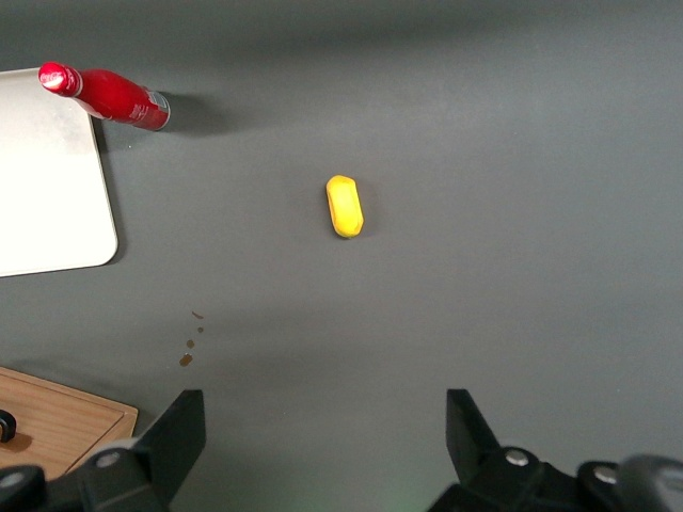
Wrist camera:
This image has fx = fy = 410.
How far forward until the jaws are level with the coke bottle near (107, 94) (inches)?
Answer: about 11.5 in
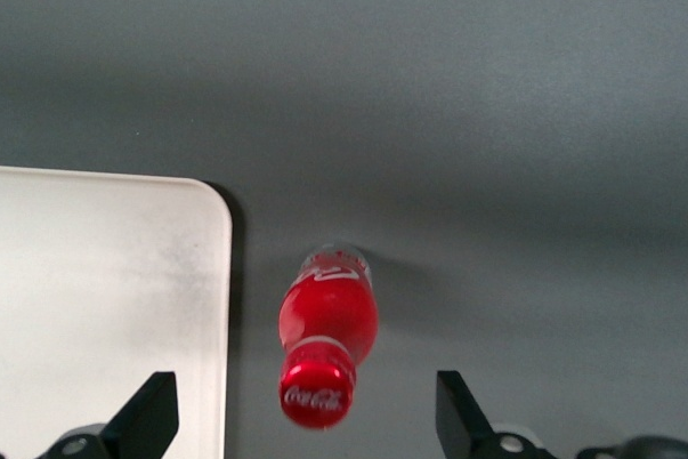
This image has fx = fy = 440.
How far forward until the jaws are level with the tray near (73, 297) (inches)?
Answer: about 7.2 in
